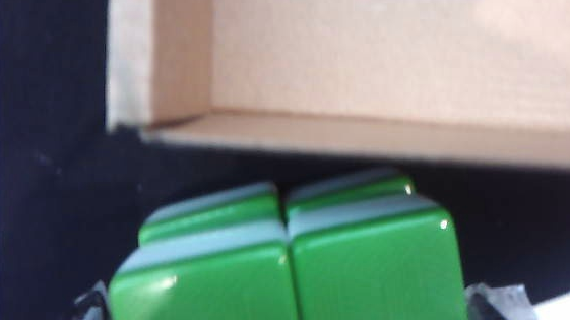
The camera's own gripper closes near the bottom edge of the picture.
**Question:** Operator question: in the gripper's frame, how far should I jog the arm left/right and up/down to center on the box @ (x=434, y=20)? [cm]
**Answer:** Go 3.8 centimetres right and 4.2 centimetres up.

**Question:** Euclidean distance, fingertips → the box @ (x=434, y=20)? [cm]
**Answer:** Estimated at 8.7 centimetres.

